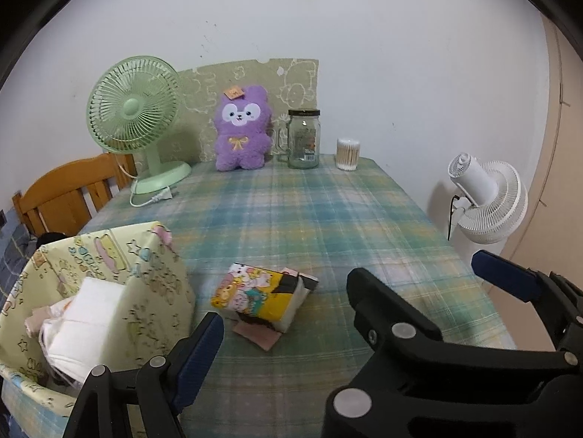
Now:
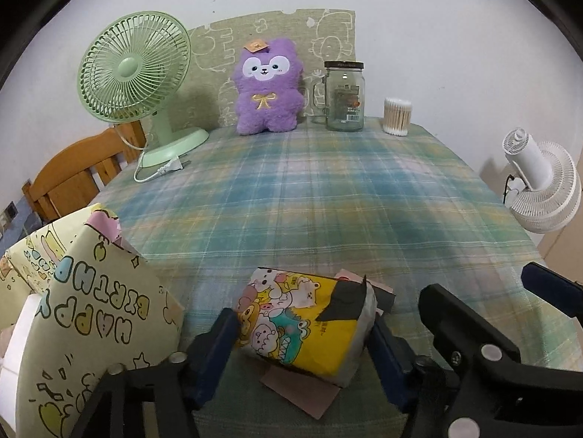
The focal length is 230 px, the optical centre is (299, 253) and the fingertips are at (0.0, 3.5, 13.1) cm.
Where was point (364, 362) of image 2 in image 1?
[297, 318]
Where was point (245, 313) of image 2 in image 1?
[226, 288]
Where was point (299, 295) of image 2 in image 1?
[261, 280]
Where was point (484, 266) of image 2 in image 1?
[395, 265]
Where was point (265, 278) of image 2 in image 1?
[239, 269]
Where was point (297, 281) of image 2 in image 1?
[260, 273]
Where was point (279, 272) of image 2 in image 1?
[248, 266]
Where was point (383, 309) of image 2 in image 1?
[310, 289]
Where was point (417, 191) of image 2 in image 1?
[350, 216]
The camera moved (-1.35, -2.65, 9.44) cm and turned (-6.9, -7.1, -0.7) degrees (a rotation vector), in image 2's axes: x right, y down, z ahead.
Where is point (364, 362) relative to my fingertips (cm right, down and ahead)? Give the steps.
In image 1: (297, 318)
Lens distortion: too large to triangulate
Depth by eye ≈ 11.9 cm
Right of the camera ≈ 3.8 cm
Down from the camera ≈ 6.3 cm
Offset = (right, down, depth) − fingertips = (3.8, 6.3, 11.9) − (0.0, 3.5, 13.1) = (3.8, 2.8, -1.2) cm
Between the fingers? no
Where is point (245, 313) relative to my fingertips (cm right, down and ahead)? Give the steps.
In image 1: (226, 288)
Lens distortion: small
Corrected for the turn = (226, 288) rotated by (6.9, 7.1, 0.7) degrees = (257, 259)
Parallax in y = 259 − 313 = -54 px
Pixels from centre = 259 − 253 = 6 px
Depth = (focal length × move down − pixels from centre × move ahead) / parallax = (230 × (-2.65) − 6 × 9.44) / (-54) = (-609.5 − 56.64) / (-54) = -666.14 / (-54) = 12.3 cm
Right of the camera = (x − centre x) × depth / focal length = (245 − 299) × 12.3 / 230 = -2.9 cm
Down from the camera = (y − centre y) × depth / focal length = (313 − 253) × 12.3 / 230 = 3.2 cm
Offset = (right, down, depth) − fingertips = (-2.9, 3.2, 12.3) − (0.0, 3.5, 13.1) = (-2.9, -0.3, -0.8) cm
Between the fingers? maybe
